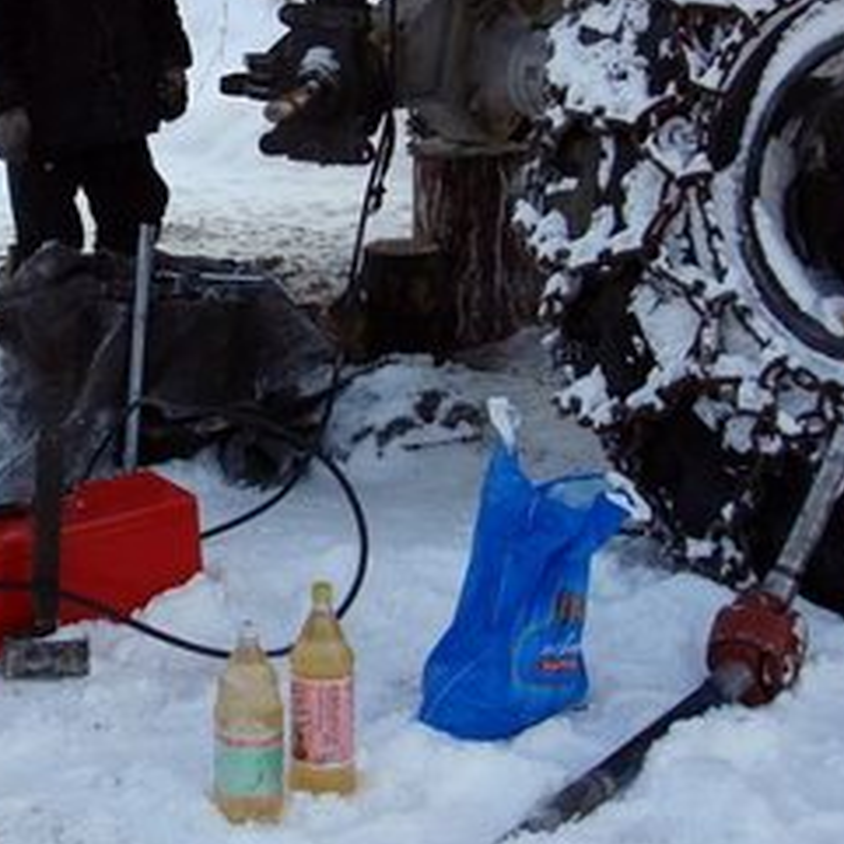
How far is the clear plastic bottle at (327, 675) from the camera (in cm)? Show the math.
Edge pixels: (323, 580), (323, 794)
Actual size ≈ 32.1 cm
Size in the image = 794 - 580 = 214 px
Focal length ≈ 2140 px
Depth = focal length · actual size / size in the image = 2140 · 32.1 / 214 = 321.0 cm
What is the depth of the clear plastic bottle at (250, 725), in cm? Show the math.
Edge pixels: (250, 628), (248, 824)
Actual size ≈ 29.0 cm
Size in the image = √((250 - 248)² + (824 - 628)²) = 196 px
Depth = focal length · actual size / size in the image = 2140 · 29.0 / 196 = 316.6 cm
